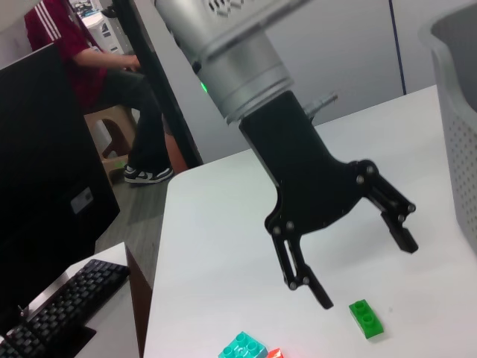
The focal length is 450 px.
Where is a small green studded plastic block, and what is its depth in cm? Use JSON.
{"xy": [368, 317], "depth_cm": 36.8}
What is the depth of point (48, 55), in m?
0.732
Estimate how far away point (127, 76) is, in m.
2.086
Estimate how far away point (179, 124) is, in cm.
113.2
